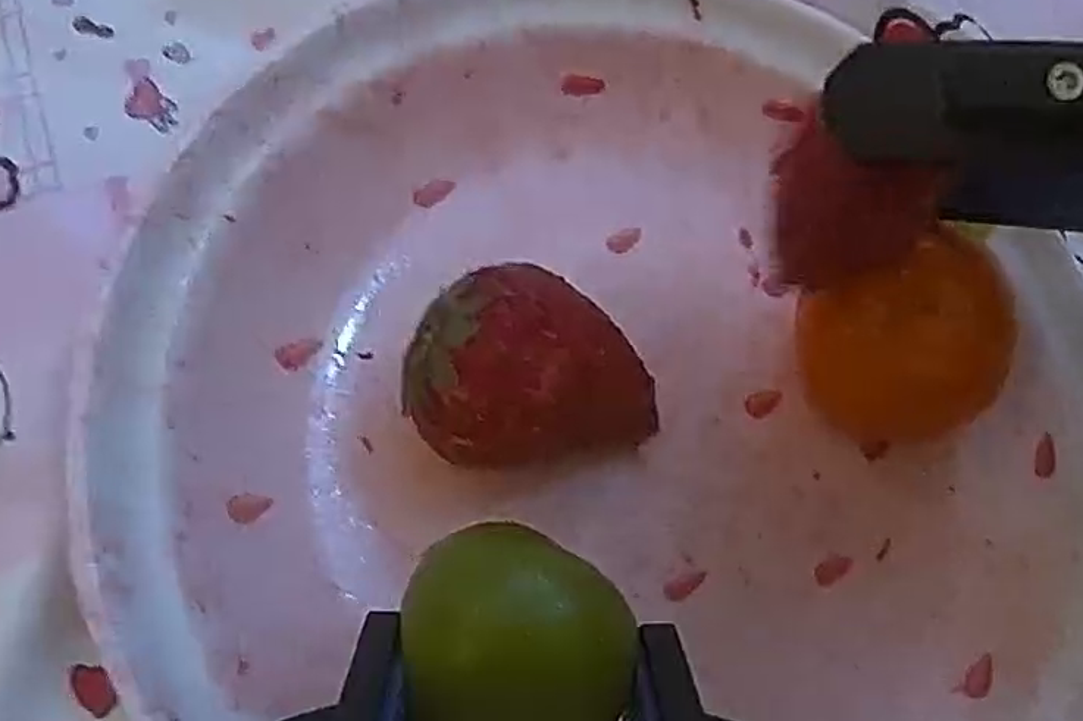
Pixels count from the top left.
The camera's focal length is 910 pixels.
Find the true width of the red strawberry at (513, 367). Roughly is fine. 0.04 metres
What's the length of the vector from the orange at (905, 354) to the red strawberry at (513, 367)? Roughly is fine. 0.07 metres
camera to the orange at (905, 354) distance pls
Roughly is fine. 0.15 metres
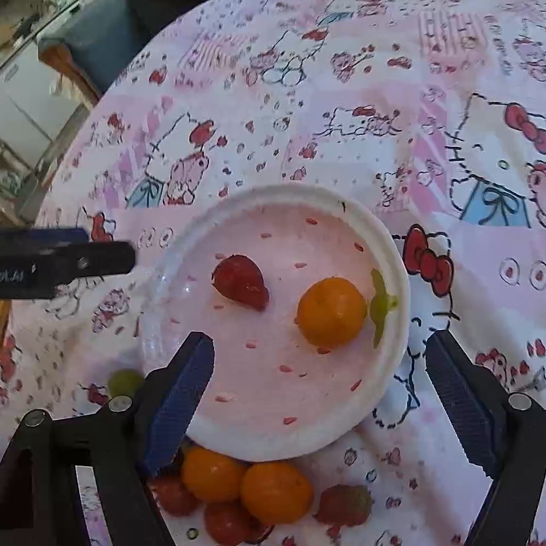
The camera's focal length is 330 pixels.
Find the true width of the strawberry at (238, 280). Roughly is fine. 0.04 metres
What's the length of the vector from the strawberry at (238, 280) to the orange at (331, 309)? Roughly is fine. 0.07 metres
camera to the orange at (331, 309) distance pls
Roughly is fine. 0.19 metres
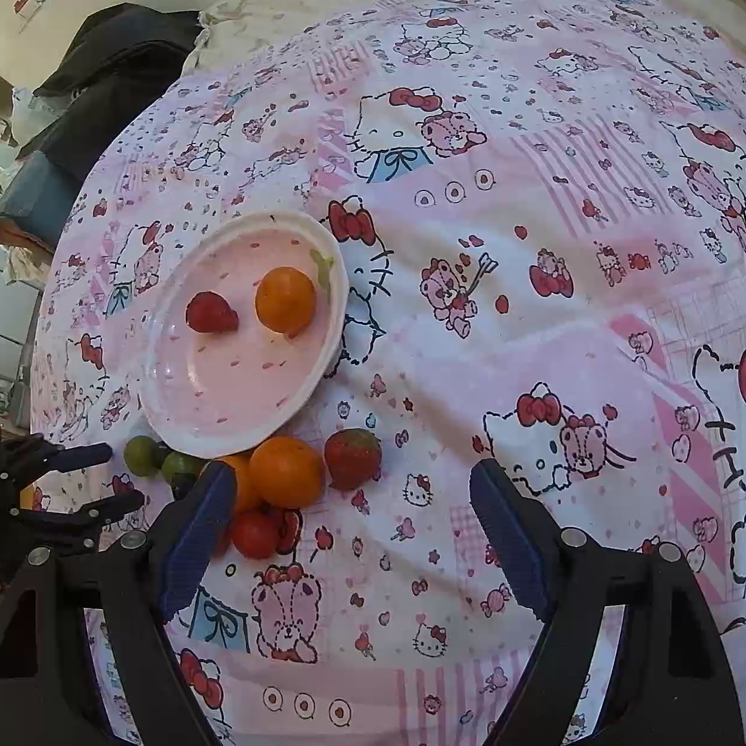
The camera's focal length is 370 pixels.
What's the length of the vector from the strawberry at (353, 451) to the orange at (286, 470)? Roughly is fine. 0.04 metres
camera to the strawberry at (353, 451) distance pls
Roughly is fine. 0.18 metres
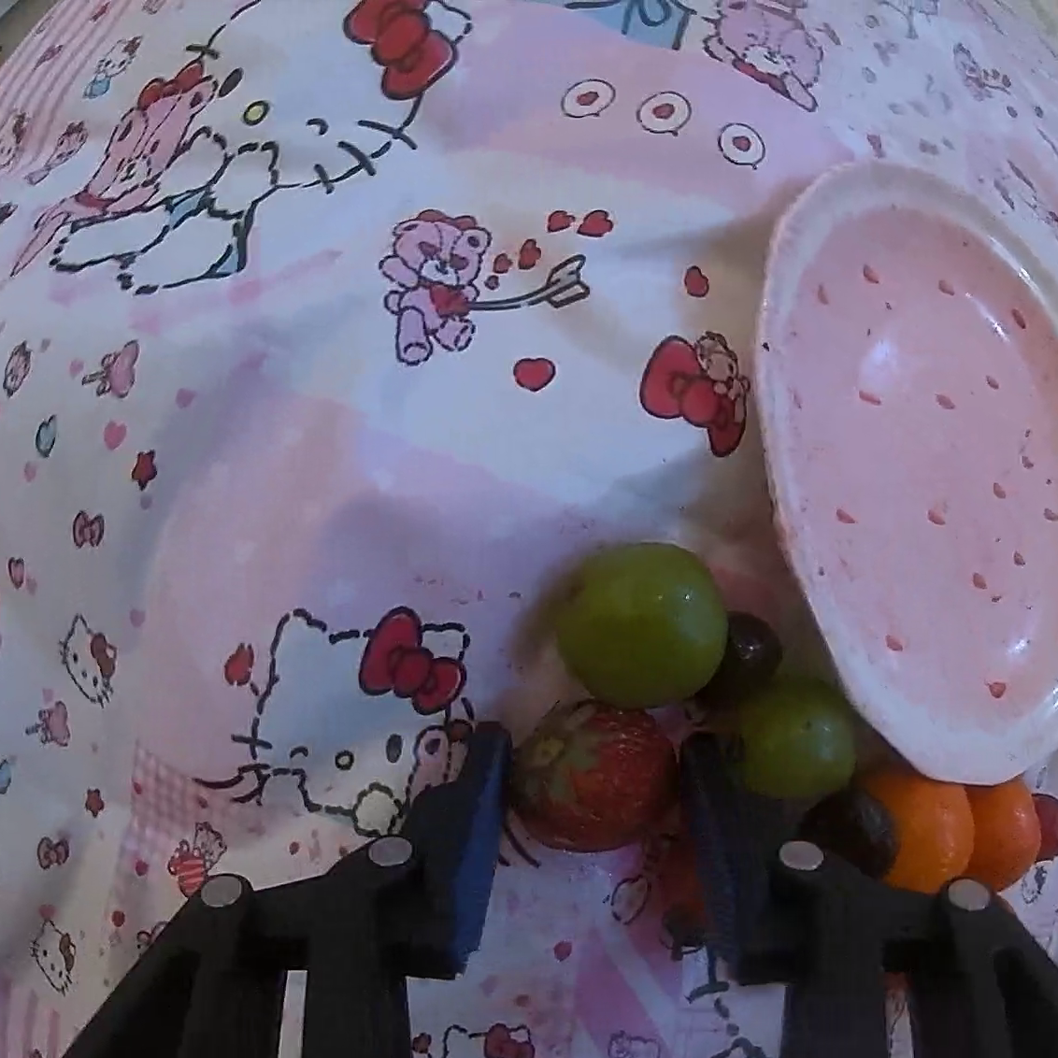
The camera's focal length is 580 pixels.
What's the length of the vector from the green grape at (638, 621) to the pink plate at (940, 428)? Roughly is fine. 0.13 metres
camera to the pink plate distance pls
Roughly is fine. 0.16 metres
